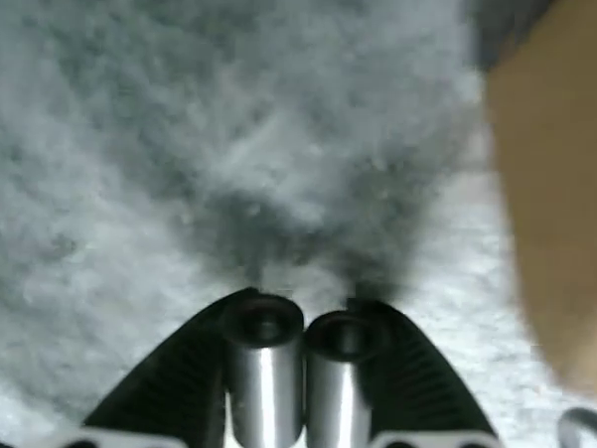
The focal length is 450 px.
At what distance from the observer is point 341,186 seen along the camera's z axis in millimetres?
97

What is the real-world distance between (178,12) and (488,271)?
3.38 inches

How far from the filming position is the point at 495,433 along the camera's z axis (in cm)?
7.8

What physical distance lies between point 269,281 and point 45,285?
71 millimetres

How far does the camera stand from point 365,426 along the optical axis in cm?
9.5

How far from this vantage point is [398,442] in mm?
74

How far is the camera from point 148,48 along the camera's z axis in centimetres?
8.4

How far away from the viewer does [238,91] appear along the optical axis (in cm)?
8.6

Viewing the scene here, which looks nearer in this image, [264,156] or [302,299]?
[264,156]

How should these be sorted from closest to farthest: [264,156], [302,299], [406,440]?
[406,440] < [264,156] < [302,299]

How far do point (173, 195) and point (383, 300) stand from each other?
0.197ft

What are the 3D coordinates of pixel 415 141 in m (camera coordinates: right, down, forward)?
(0.023, -0.016, 0.087)

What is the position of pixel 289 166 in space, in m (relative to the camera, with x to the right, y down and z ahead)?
(-0.002, -0.012, 0.096)

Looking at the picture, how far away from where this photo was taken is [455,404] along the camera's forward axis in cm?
8.4

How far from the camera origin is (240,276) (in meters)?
0.121

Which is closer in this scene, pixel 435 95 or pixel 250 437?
pixel 435 95
